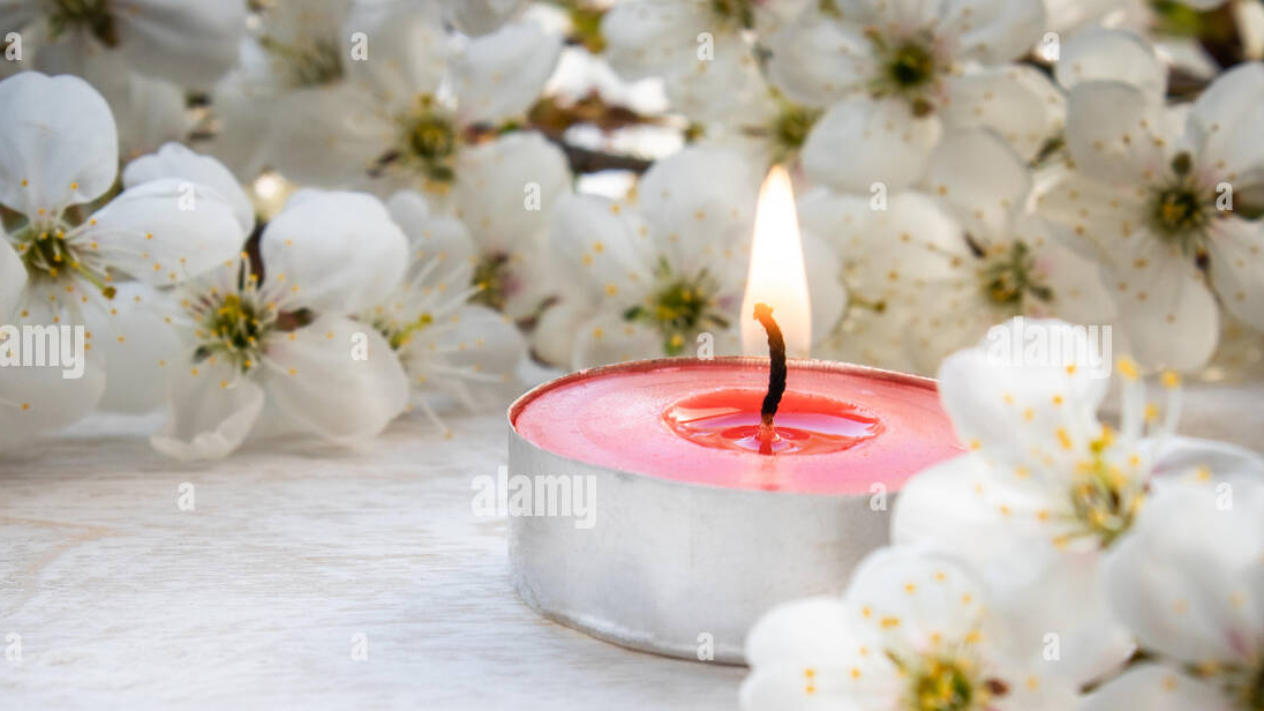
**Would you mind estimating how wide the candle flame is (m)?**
About 0.005 meters

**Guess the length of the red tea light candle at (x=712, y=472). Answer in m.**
About 0.037 meters

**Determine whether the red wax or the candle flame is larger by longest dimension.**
The red wax

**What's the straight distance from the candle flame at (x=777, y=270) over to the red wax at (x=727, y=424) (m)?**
About 0.015 meters

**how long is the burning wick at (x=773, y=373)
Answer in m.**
About 0.011 meters

